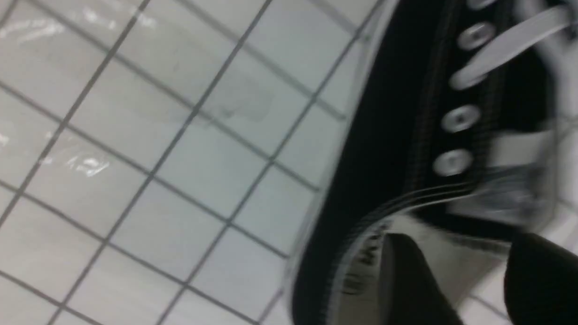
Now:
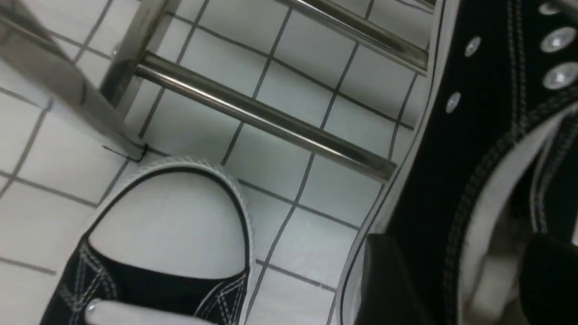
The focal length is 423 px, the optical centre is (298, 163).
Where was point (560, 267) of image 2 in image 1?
on the gripper
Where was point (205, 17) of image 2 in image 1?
out of view
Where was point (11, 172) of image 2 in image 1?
out of view
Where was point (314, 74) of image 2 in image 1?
out of view
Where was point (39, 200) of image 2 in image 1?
out of view
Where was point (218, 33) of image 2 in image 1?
out of view
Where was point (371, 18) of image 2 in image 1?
out of view
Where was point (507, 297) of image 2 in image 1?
moved
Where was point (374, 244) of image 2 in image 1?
on the gripper
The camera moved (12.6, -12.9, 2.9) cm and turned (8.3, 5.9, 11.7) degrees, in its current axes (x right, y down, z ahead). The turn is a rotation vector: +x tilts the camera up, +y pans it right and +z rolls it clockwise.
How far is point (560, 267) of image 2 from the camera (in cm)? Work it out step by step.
Same point in image 1: it moves with the camera, so can't triangulate
Depth ≈ 10.1 cm
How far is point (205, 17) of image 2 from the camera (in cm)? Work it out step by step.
Same point in image 1: out of view, so can't triangulate
Depth ≈ 25.8 cm
